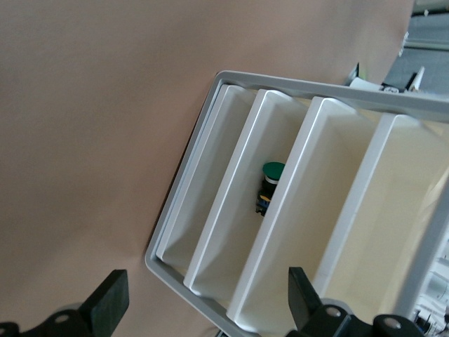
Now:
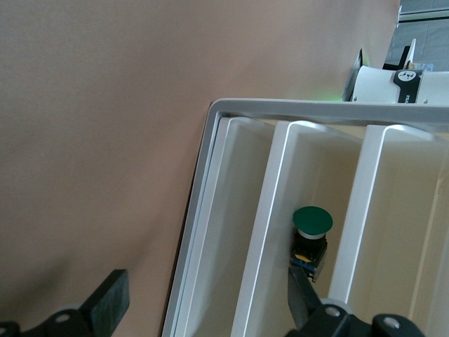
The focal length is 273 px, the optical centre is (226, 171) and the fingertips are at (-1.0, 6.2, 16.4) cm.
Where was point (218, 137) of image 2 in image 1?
[218, 98]
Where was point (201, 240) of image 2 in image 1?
[192, 172]
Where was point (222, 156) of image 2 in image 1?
[217, 112]
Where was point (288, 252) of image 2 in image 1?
[256, 195]
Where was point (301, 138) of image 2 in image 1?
[277, 108]
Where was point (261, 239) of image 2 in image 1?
[231, 175]
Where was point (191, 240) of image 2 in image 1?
[184, 172]
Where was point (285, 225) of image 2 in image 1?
[255, 172]
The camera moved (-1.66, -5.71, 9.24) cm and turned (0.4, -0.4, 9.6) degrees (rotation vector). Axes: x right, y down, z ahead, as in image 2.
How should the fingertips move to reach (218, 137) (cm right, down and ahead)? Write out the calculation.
In image 1: (218, 98)
Lens distortion: small
Without the rotation = (218, 98) rotated by (-0.4, 0.4, -9.6) degrees = (208, 102)
Shift in y = 102 - 137 = -35 px
Pixels from centre = 102 - 171 = -69 px
Depth = (focal length × move down - pixels from centre × move ahead) / shift = (273 × (-5.71) - (-69) × 9.24) / (-35) = (-1558.83 - (-637.56)) / (-35) = -921.27 / (-35) = 26.3 cm
Right of the camera = (x - centre x) × depth / focal length = (218 - 226) × 26.3 / 273 = -0.8 cm
Down from the camera = (y - centre y) × depth / focal length = (137 - 171) × 26.3 / 273 = -3.3 cm
Offset = (right, down, depth) - fingertips = (-0.8, -3.3, 26.3) - (-1.0, 6.2, 16.4) = (0.2, -9.5, 9.9) cm
Would closing now pinch that exact spot? no
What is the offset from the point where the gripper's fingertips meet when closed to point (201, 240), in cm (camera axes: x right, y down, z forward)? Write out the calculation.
In image 1: (192, 172)
Lens distortion: small
Without the rotation = (192, 172) rotated by (-0.4, 0.4, -9.6) degrees = (195, 179)
Shift in y = 179 - 240 = -61 px
Pixels from centre = 179 - 171 = 8 px
Depth = (focal length × move down - pixels from centre × move ahead) / shift = (273 × (-5.71) - 8 × 9.24) / (-61) = (-1558.83 - 73.92) / (-61) = -1632.75 / (-61) = 26.8 cm
Right of the camera = (x - centre x) × depth / focal length = (201 - 226) × 26.8 / 273 = -2.5 cm
Down from the camera = (y - centre y) × depth / focal length = (240 - 171) × 26.8 / 273 = 6.8 cm
Offset = (right, down, depth) - fingertips = (-2.5, 6.8, 26.8) - (-1.0, 6.2, 16.4) = (-1.5, 0.6, 10.4) cm
Would closing now pinch that exact spot? no
